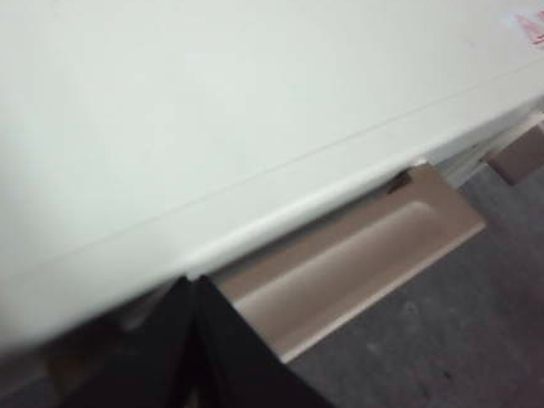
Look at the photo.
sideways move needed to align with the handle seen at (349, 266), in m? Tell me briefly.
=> Something like 0.040 m to the right.
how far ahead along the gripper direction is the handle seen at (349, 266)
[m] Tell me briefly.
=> 0.026 m.
